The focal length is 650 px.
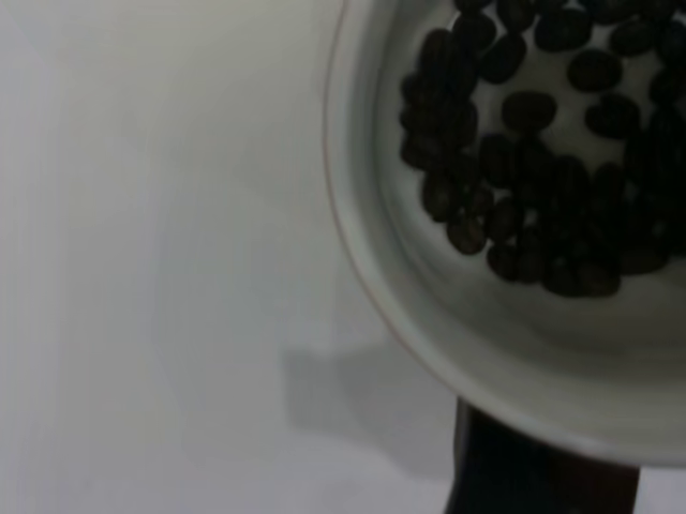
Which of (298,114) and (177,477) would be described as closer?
(298,114)

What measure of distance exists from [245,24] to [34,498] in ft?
0.472

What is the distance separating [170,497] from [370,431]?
60mm

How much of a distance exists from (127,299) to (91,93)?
0.169 feet

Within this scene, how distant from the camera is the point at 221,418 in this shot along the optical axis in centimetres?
17.2

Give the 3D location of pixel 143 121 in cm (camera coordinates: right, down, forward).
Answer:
(-5.0, -3.5, 15.9)

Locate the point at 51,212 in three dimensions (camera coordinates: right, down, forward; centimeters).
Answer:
(-7.6, -1.3, 16.9)

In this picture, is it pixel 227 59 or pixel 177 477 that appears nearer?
pixel 227 59

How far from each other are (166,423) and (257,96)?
8.9 centimetres

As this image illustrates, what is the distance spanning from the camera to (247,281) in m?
0.162

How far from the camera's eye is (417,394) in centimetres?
16.0

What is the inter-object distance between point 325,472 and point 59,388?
0.249 feet

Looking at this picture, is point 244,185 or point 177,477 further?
point 177,477

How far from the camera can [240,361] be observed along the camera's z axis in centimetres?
16.7

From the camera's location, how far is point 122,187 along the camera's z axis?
0.164 meters

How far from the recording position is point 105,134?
0.531 ft

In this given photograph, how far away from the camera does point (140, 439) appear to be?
0.585 feet

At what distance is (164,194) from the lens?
0.162m

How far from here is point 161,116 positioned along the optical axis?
0.518 feet

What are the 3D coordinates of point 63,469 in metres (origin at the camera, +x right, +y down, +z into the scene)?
(-0.080, 0.057, 0.185)
